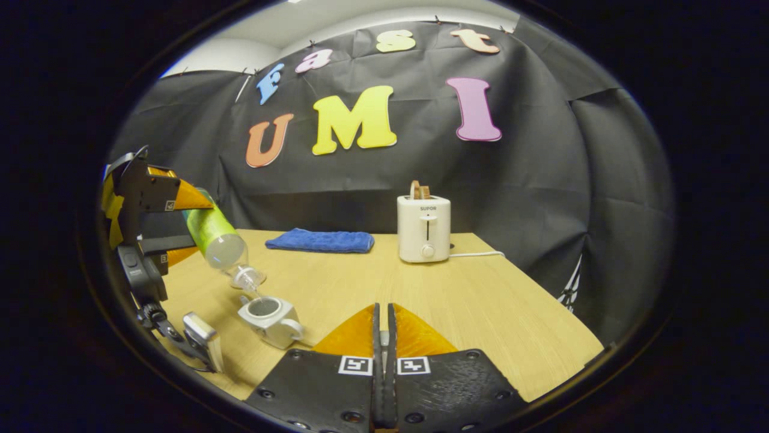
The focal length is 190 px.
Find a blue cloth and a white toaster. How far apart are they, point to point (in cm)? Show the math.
Blue cloth: pixel (300, 239), depth: about 59.1 cm
White toaster: pixel (423, 212), depth: about 41.6 cm
Offset in the image plane: about 37.7 cm
Depth offset = 59.1 - 41.6 = 17.5 cm
Total distance = sqrt(offset in the image plane^2 + depth offset^2) = sqrt(37.7^2 + 17.5^2) = 41.6 cm
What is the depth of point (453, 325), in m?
0.212
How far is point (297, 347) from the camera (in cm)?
16.7
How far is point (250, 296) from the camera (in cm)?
27.0
